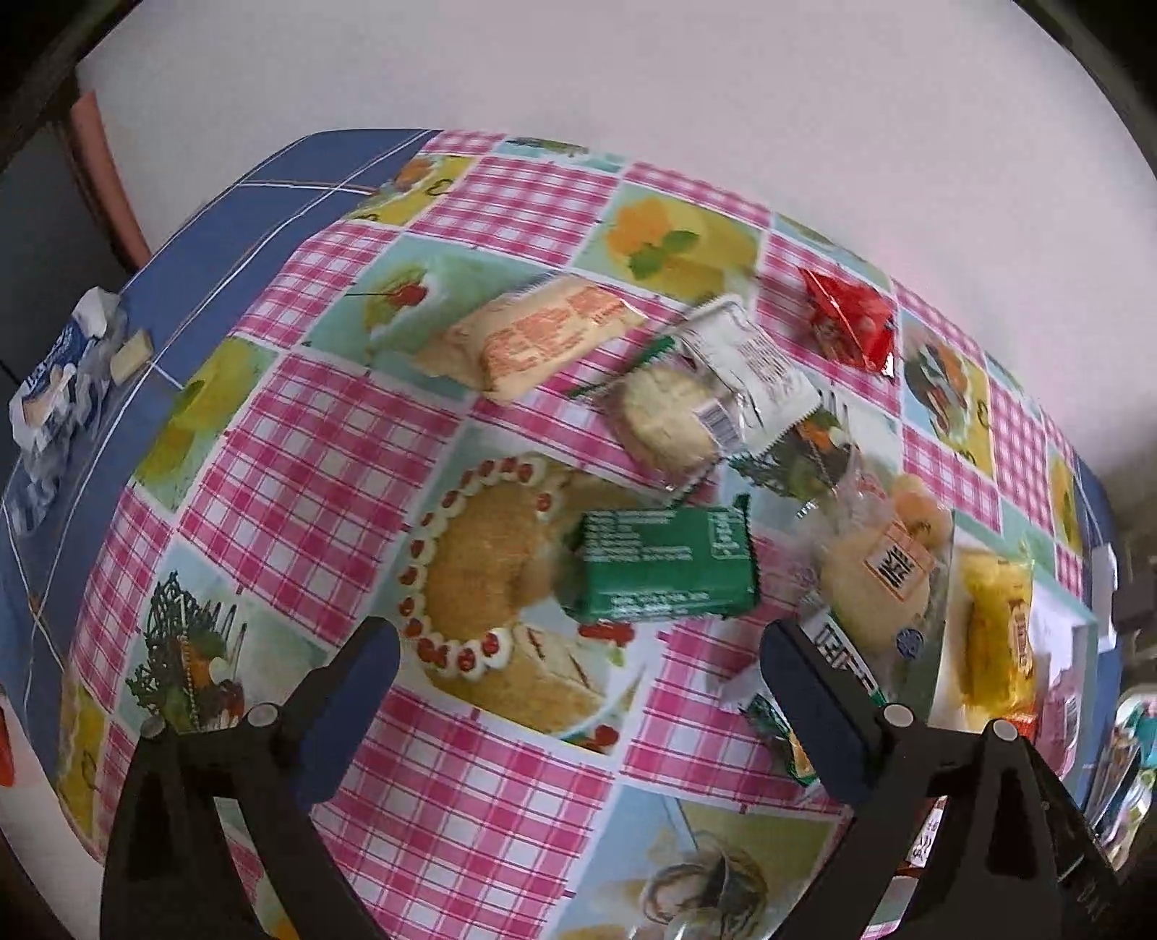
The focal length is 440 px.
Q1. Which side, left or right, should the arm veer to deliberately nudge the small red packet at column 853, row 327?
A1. right

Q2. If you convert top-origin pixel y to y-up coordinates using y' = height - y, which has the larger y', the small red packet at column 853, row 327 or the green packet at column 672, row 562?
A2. the small red packet

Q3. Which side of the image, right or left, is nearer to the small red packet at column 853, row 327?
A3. right

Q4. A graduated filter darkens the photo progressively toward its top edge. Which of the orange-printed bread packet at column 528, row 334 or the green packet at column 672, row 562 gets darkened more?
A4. the orange-printed bread packet

